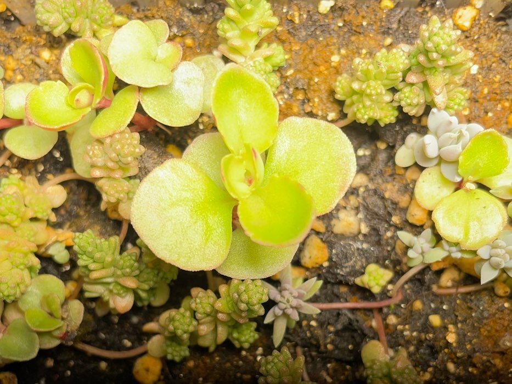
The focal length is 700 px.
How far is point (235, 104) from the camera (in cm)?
10.2
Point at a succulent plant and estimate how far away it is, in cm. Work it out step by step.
Pixel: (121, 274)
Edge pixels: (73, 247), (168, 297)
Apparent span = √((168 − 73)² + (297 − 247)²) = 107 px
Physical span ≈ 1.8 cm
Distance = focal length × physical span ÷ apparent span = 700 × 1.8 ÷ 107 = 11.8 cm
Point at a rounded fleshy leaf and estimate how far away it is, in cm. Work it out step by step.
Pixel: (183, 216)
Edge pixels: (153, 170), (217, 266)
Apparent span = √((217 − 153)² + (266 − 170)²) = 115 px
Physical span ≈ 1.7 cm
Distance = focal length × physical span ÷ apparent span = 700 × 1.7 ÷ 115 = 10.3 cm
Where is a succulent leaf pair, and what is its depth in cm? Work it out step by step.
Pixel: (243, 184)
Edge pixels: (155, 253), (329, 123)
Apparent span = √((329 − 155)² + (253 − 123)²) = 217 px
Physical span ≈ 3.2 cm
Distance = focal length × physical span ÷ apparent span = 700 × 3.2 ÷ 217 = 10.3 cm
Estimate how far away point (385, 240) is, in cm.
12.6
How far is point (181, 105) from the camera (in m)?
0.116
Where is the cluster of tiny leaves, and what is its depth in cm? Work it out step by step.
Pixel: (409, 78)
Edge pixels: (343, 105), (471, 52)
Apparent span = √((471 − 343)² + (105 − 52)²) = 139 px
Physical span ≈ 2.4 cm
Distance = focal length × physical span ÷ apparent span = 700 × 2.4 ÷ 139 = 12.1 cm
